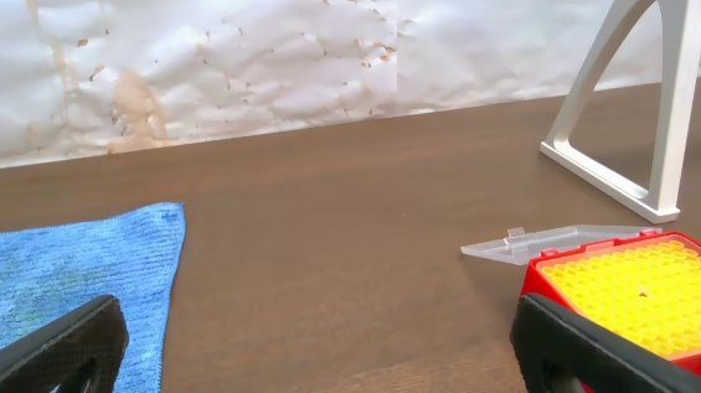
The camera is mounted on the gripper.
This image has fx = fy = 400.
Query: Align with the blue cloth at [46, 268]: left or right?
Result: left
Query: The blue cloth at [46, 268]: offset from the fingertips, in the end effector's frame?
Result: 25.7 centimeters to the left, 17.2 centimeters down, 20.4 centimeters forward
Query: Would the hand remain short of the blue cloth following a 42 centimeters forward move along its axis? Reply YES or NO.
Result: NO
